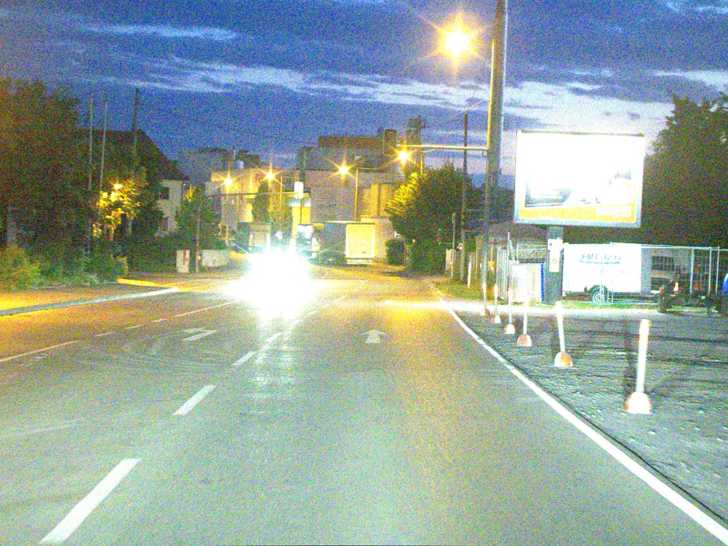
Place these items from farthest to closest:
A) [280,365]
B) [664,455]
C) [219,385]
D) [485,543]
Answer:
1. [280,365]
2. [219,385]
3. [664,455]
4. [485,543]

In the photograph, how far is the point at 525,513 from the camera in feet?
29.7

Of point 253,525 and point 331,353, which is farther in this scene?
point 331,353

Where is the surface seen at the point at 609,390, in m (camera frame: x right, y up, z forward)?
(2.75, -1.30, 17.46)

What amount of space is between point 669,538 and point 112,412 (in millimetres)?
6991

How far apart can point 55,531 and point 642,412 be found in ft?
26.0

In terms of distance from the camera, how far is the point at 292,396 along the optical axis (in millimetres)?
15999

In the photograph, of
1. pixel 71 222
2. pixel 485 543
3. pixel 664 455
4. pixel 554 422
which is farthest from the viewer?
pixel 71 222

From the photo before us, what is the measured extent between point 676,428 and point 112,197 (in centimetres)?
4870

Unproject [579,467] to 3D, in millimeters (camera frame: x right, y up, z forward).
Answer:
(1518, -1360, 10994)

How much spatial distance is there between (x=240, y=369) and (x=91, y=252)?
36.6 meters

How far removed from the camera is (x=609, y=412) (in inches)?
589

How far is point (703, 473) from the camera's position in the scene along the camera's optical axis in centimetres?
1104

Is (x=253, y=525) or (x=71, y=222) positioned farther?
(x=71, y=222)

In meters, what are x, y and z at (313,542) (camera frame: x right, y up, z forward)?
(-0.26, -1.39, 8.07)

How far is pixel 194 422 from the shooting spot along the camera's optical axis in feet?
43.1

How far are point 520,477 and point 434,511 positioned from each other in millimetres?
1772

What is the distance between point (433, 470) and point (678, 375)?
33.3 ft

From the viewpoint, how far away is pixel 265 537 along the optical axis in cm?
819

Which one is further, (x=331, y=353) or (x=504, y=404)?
(x=331, y=353)

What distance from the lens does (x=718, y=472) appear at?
440 inches

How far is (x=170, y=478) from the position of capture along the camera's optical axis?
999cm

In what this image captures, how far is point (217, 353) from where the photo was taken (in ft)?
72.2
